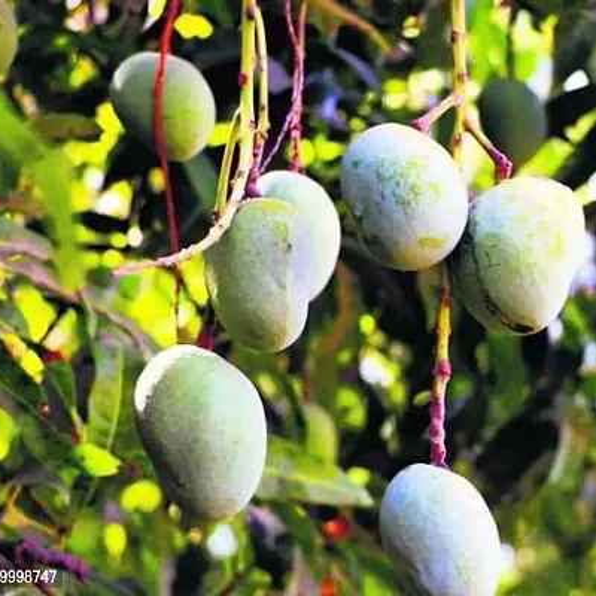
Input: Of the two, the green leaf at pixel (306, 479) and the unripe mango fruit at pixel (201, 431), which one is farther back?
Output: the green leaf
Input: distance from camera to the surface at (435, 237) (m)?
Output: around 1.14 metres
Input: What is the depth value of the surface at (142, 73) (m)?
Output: around 1.47 metres
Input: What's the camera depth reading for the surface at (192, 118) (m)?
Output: around 1.44 metres
